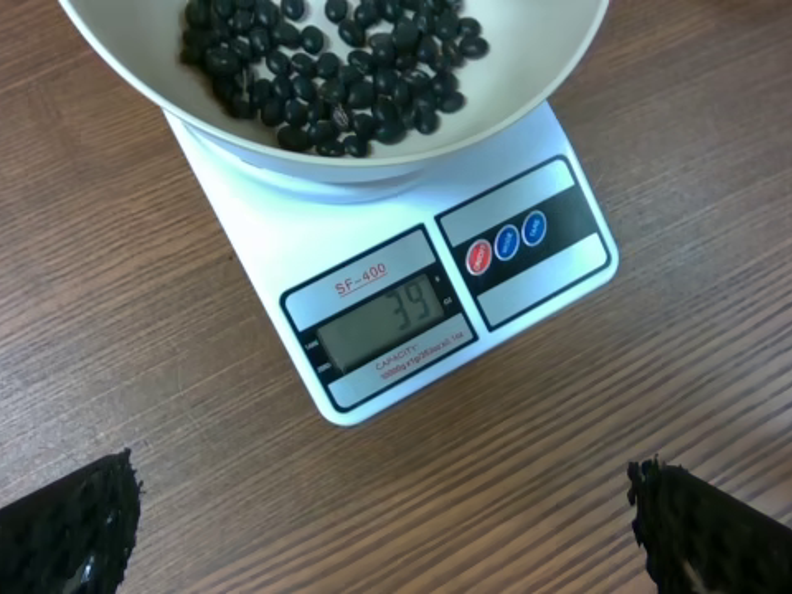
If this photo were cut into a left photo and a right photo, which one, left or right, would the bowl at 538,32 mostly fit into?
1) left
2) right
-> 2
After mirroring the image left-to-right, is the bowl at 538,32 on the left or right side?
1) right
2) left
-> 2
